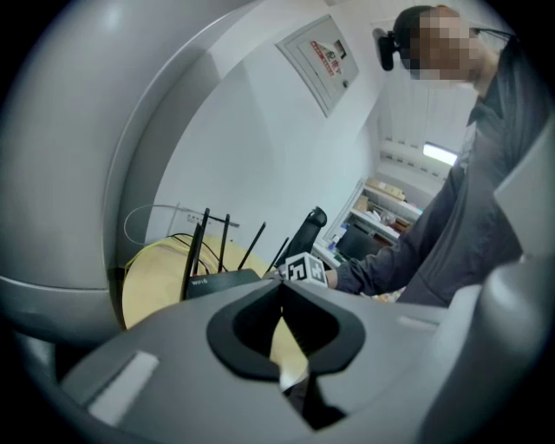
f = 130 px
**Check whether the distance from the camera to the spot at pixel (336, 277) exceeds 40 cm.
(a) No
(b) Yes**
a

**Is the spot at pixel (395, 234) further away from the camera than the spot at pixel (327, 274)?
(a) No
(b) Yes**
b

**Work out how far the router @ (221, 284) is from the camera's viewpoint.
(a) 30 cm
(b) 14 cm**
a

